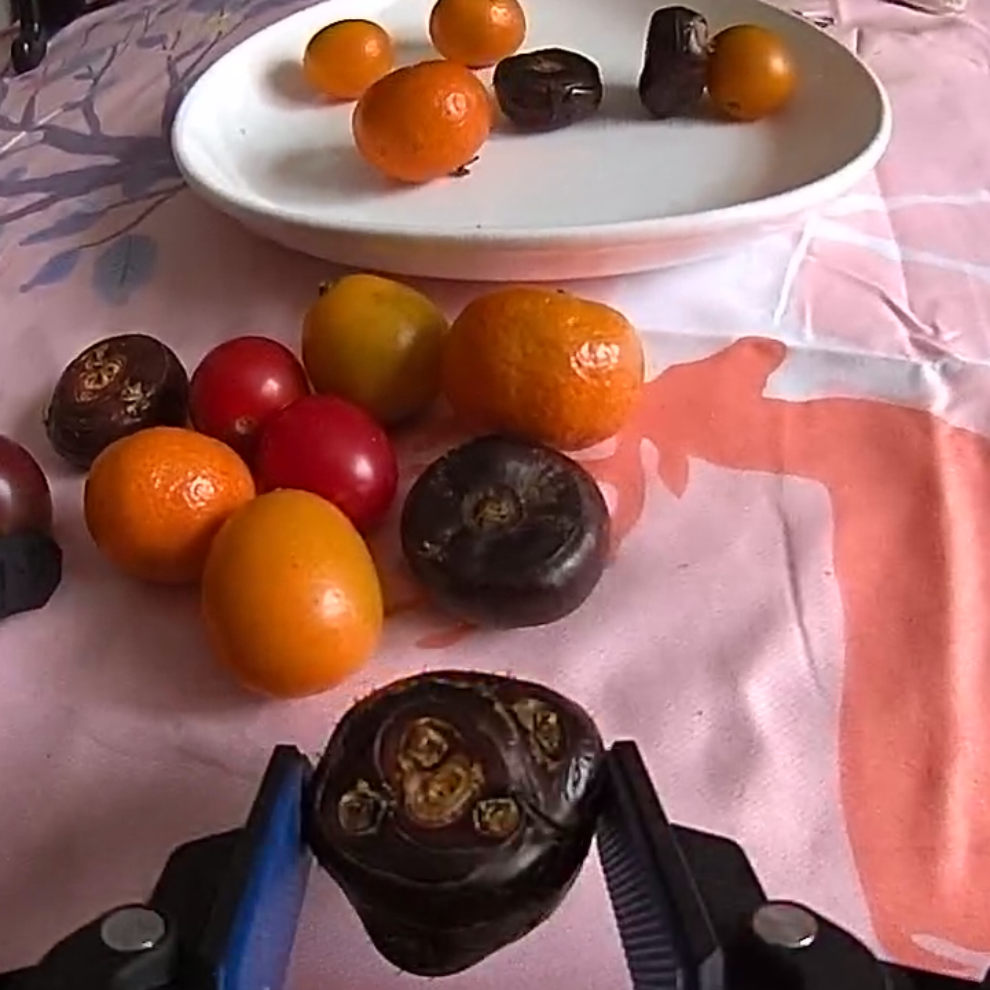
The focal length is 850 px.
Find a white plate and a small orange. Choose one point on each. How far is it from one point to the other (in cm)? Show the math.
White plate: pixel (613, 193), depth ≈ 25.2 cm
Small orange: pixel (164, 491), depth ≈ 16.3 cm
Offset in the image plane ≈ 15.0 cm
Depth offset = 25.2 − 16.3 = 8.9 cm
Distance = √(offset in the image plane² + depth offset²) = √(15.0² + 8.9²) = 17.4 cm
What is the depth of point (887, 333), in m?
0.210
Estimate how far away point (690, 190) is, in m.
0.249
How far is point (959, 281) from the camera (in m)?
0.220
